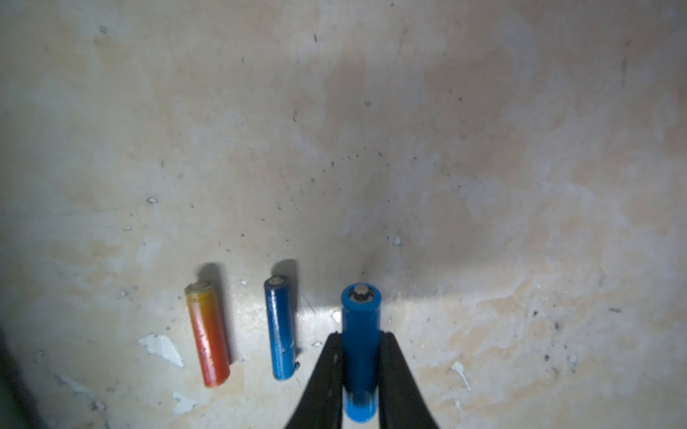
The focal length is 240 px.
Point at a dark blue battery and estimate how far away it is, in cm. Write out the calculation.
Position in the image: (280, 326)
Edges: (276, 275), (286, 379)
Size in pixels = √((286 - 276)² + (379 - 275)²) = 104 px
Physical size ≈ 4.4 cm
Distance = focal length × physical size / size in pixels = 240 × 4.4 / 104 = 10.2 cm
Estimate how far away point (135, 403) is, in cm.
11.0
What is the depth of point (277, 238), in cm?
10.2
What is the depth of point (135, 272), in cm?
9.8
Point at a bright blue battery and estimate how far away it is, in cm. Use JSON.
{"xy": [360, 311], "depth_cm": 7.6}
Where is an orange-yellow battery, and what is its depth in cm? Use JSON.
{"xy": [208, 333], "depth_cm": 9.7}
